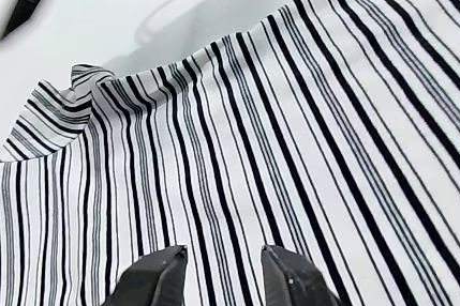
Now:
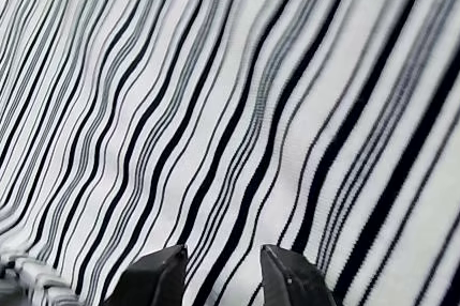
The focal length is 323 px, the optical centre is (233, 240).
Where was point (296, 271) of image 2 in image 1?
on the gripper
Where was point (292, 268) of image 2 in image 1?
on the gripper
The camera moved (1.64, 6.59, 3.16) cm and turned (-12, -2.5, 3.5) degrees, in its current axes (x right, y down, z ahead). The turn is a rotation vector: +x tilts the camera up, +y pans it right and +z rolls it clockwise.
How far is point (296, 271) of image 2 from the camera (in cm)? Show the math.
Match in image 1: it moves with the camera, so can't triangulate
Depth by eye ≈ 7.2 cm
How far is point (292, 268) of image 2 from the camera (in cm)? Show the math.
Match in image 1: it moves with the camera, so can't triangulate
Depth by eye ≈ 7.4 cm
